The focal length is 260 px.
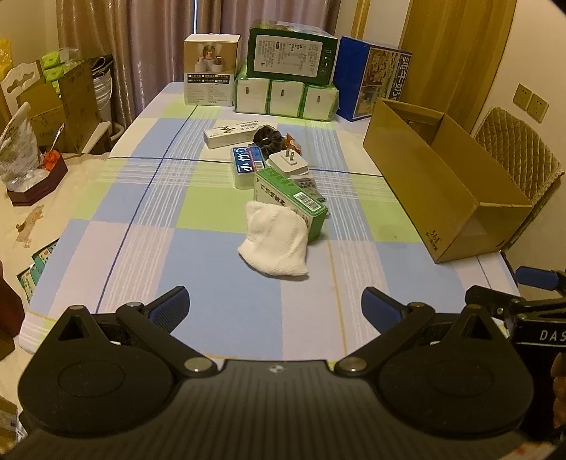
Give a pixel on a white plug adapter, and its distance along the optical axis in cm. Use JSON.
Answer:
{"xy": [288, 164], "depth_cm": 45.1}

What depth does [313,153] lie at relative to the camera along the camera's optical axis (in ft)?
1.746

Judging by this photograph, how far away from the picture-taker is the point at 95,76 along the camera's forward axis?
1026 mm

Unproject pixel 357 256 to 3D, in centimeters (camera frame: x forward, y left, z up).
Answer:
(36.2, -11.5, -4.5)

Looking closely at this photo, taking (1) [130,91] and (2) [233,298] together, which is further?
(1) [130,91]

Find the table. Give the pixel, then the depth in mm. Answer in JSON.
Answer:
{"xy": [219, 283], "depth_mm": 310}

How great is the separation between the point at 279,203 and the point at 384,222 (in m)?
0.187

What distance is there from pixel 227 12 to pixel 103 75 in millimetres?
791

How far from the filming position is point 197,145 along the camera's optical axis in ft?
1.662

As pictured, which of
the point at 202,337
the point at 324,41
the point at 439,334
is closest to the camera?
the point at 439,334

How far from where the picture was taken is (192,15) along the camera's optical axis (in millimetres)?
1100

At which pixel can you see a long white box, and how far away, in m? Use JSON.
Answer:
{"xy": [230, 132], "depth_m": 0.502}

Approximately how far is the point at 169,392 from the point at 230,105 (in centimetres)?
69.4

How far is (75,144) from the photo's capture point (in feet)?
3.027

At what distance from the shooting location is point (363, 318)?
0.969ft

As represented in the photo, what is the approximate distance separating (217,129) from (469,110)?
1052mm

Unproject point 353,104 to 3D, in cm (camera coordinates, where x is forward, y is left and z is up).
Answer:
(63.4, -20.7, 31.9)

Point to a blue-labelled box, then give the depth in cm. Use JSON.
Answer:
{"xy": [244, 166], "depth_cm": 42.6}

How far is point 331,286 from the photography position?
0.325m

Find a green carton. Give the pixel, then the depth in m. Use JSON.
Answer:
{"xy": [292, 201], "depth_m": 0.344}

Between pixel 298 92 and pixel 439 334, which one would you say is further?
pixel 298 92

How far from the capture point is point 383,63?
0.582 metres
